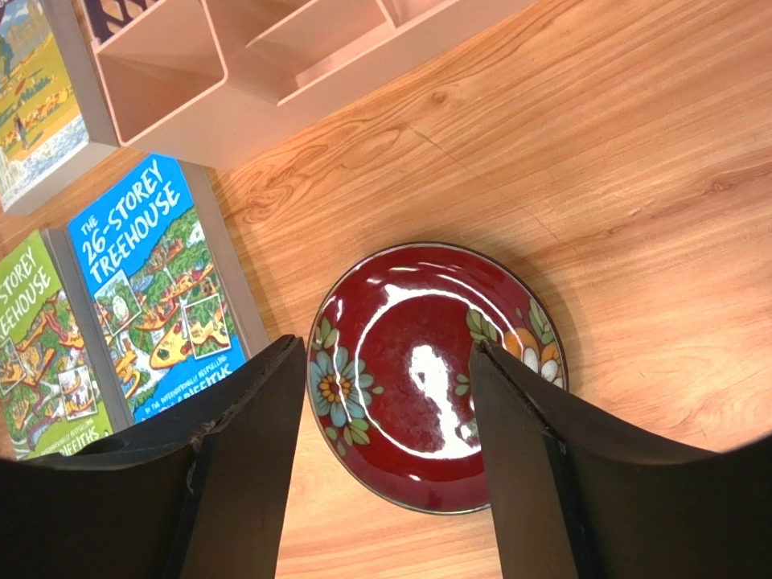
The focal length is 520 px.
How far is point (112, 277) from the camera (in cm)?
39.5
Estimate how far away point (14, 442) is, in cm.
44.6
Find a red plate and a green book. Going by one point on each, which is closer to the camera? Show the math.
Red plate: at (426, 298), depth ≈ 30.6 cm
Green book: at (43, 383), depth ≈ 42.7 cm
Compare the depths: 30.6 < 42.7
Answer: red plate
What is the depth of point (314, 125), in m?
0.347
